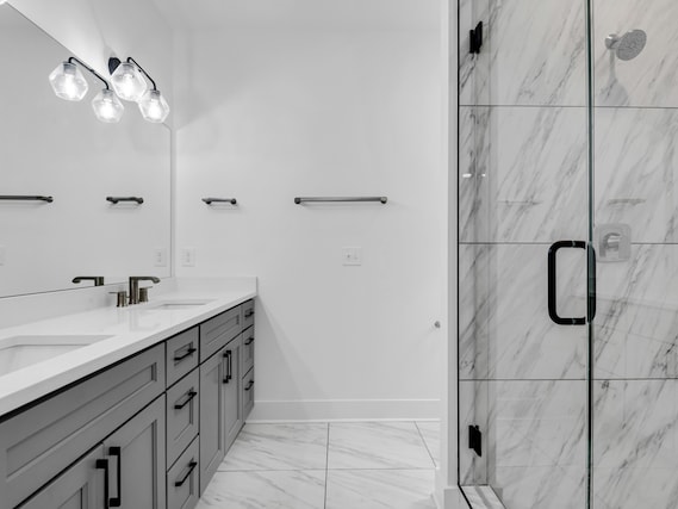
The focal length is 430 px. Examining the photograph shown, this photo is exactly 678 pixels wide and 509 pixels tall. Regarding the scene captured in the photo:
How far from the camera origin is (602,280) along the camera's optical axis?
97cm

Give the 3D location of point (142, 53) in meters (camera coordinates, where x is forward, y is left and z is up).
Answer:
(2.41, 1.09, 1.12)

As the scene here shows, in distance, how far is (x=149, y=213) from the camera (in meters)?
2.48

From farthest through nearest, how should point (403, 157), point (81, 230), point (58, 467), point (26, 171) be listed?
point (403, 157), point (81, 230), point (26, 171), point (58, 467)

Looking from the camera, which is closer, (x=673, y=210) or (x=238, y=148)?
(x=673, y=210)

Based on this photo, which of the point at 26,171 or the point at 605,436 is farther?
the point at 26,171

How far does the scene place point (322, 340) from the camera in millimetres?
2735

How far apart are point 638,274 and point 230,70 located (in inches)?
99.9

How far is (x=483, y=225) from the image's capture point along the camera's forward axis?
163cm

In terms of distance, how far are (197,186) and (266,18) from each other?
1105 millimetres

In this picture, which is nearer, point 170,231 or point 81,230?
point 81,230

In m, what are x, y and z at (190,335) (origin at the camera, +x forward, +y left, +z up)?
(1.60, 0.55, -0.30)

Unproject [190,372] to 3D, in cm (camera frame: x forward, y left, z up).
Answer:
(160, 55, -44)

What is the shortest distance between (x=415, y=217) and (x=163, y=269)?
62.2 inches

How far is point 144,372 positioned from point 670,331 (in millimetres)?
1316

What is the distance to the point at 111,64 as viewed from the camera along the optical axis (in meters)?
2.13

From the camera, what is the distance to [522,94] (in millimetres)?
1351

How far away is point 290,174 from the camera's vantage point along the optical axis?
272 centimetres

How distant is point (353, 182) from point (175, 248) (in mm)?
1197

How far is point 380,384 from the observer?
8.93 feet

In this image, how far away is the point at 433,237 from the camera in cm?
272

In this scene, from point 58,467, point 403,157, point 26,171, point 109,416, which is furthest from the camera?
point 403,157

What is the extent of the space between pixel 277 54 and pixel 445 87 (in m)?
1.40
